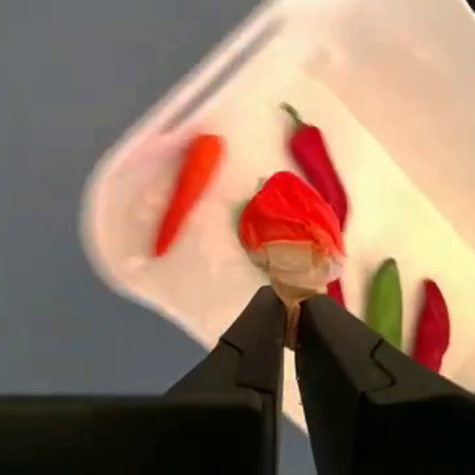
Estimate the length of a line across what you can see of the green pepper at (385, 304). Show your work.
Real span ≈ 1.6 cm
Edge pixels: (367, 304), (401, 304)
Span in the image = 401 - 367 = 34 px
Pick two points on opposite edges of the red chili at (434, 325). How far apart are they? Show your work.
Real span ≈ 1.6 cm
Edge pixels: (417, 323), (449, 328)
Span in the image = √((449 - 417)² + (328 - 323)²) = 32 px
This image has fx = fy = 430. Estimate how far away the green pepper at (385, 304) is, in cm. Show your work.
Depth = focal length × real span / span in the image = 430 × 1.6 / 34 = 20.2 cm
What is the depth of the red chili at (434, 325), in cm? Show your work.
Depth = focal length × real span / span in the image = 430 × 1.6 / 32 = 21.5 cm
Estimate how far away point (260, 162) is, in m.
0.20
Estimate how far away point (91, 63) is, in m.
0.19
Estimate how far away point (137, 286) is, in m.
0.19
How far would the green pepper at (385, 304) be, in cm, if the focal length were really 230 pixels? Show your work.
Depth = focal length × real span / span in the image = 230 × 1.6 / 34 = 10.8 cm
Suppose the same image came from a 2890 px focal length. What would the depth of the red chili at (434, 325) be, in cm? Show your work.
Depth = focal length × real span / span in the image = 2890 × 1.6 / 32 = 144.5 cm
